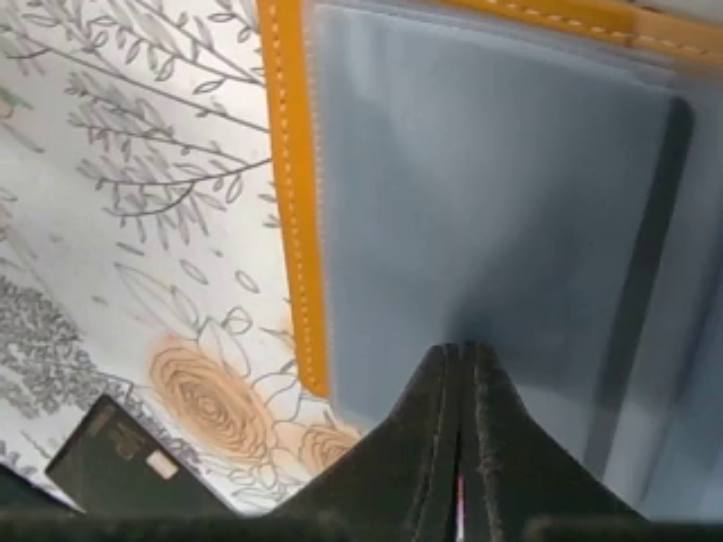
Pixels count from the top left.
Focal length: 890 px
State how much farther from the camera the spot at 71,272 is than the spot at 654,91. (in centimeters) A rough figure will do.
12 centimetres.
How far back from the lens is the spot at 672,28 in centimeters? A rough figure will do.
The spot at 672,28 sits about 11 centimetres away.
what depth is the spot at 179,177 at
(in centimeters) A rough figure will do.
18 centimetres.
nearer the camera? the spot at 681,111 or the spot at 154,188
The spot at 681,111 is in front.
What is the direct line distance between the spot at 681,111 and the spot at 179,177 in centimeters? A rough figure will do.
The distance is about 11 centimetres.
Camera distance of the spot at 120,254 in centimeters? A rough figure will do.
Roughly 22 centimetres.
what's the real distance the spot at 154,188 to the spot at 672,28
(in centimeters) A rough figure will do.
About 12 centimetres, straight-line.
